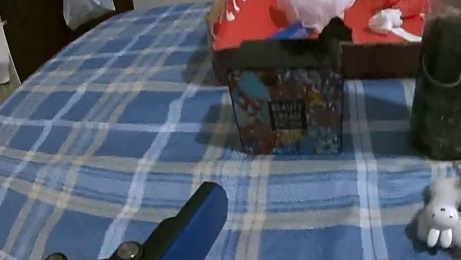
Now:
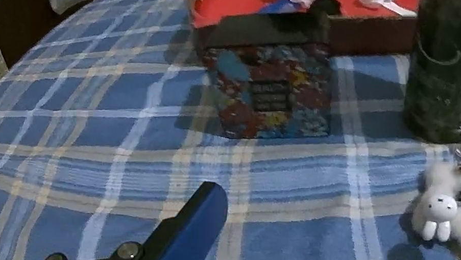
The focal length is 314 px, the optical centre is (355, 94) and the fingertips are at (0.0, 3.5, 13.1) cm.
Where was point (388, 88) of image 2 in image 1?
[396, 110]
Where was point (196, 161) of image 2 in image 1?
[215, 173]
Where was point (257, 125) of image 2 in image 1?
[273, 142]
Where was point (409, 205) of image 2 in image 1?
[414, 215]
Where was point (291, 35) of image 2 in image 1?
[307, 59]
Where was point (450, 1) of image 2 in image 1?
[451, 29]
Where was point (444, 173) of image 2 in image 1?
[447, 186]
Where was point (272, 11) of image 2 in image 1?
[286, 36]
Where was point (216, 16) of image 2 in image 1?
[234, 40]
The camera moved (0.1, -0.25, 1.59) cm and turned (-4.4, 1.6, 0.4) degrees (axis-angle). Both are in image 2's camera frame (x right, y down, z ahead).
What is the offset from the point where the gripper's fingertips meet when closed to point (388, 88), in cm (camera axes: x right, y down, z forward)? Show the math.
Match in image 1: (396, 110)
Lens distortion: small
Corrected for the turn = (396, 110) rotated by (4.4, -1.6, -0.4) degrees = (387, 86)
Shift in y = 86 − 88 = -2 px, too small to triangulate
Estimated depth ≈ 23.7 cm
Right of the camera = (x − centre x) × depth ÷ focal length = (388 − 355) × 23.7 ÷ 314 = 2.5 cm
Down from the camera = (y − centre y) × depth ÷ focal length = (88 − 94) × 23.7 ÷ 314 = -0.5 cm
Offset = (right, down, depth) − fingertips = (2.5, -0.5, 23.7) − (0.0, 3.5, 13.1) = (2.5, -4.0, 10.6) cm
Between the fingers? no
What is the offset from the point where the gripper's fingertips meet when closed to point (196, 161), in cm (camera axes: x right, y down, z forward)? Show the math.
Match in image 1: (215, 173)
Lens distortion: too large to triangulate
Estimated depth ≈ 16.7 cm
Right of the camera ≈ -9.5 cm
Down from the camera ≈ 4.0 cm
Offset = (right, down, depth) − fingertips = (-9.5, 4.0, 16.7) − (0.0, 3.5, 13.1) = (-9.5, 0.5, 3.6) cm
Between the fingers? no
